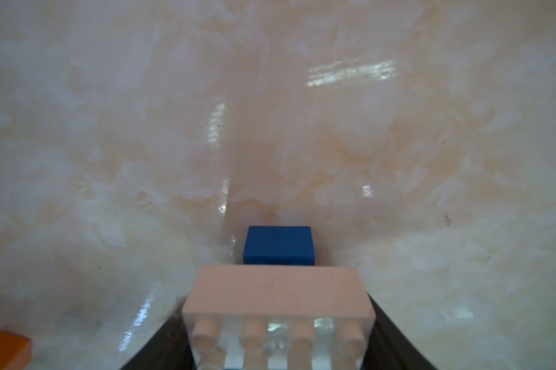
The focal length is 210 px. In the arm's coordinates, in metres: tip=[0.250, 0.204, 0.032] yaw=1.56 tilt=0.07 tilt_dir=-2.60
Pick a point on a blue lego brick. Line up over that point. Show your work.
Blue lego brick: pixel (275, 244)
Where the gripper would land: (275, 260)
Error right in the picture ~ 0.000 m
Error up in the picture ~ 0.023 m
Picture right, in the arm's axes = (cos(yaw), sin(yaw)) = (cos(1.56), sin(1.56)) = (0.011, 1.000)
Picture up, in the arm's axes = (-sin(yaw), cos(yaw)) = (-1.000, 0.011)
Move = error right * picture right + error up * picture up = 0.000 * (0.011, 1.000) + 0.023 * (-1.000, 0.011) = (-0.023, 0.000) m
New position = tip + move = (0.250, 0.204) + (-0.023, 0.000) = (0.227, 0.204) m
Length of the move = sqrt((-0.023)**2 + 0.000**2) = 0.023 m
Already lined up (within 0.02 m)? 0.023 >= 0.02, so no
